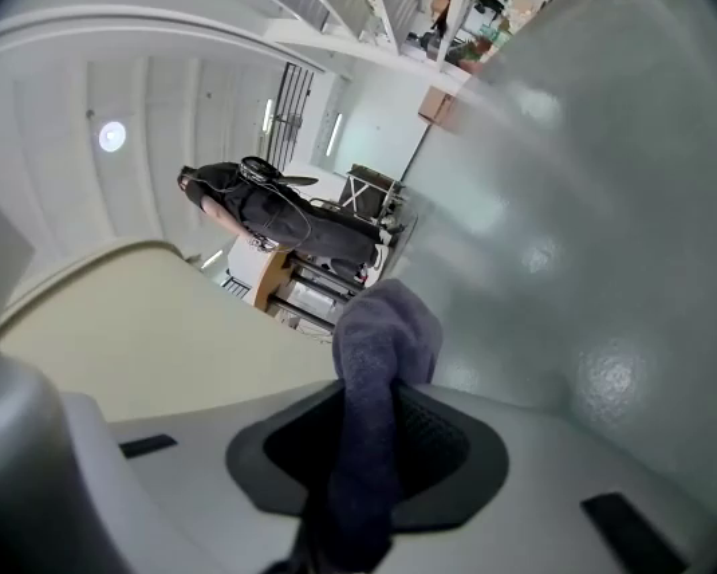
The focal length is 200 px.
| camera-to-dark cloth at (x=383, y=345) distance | 11 centimetres |
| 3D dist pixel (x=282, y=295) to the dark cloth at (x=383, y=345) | 195 centimetres |
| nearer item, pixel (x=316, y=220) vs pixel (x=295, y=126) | pixel (x=316, y=220) |
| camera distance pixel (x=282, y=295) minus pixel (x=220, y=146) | -291 centimetres |
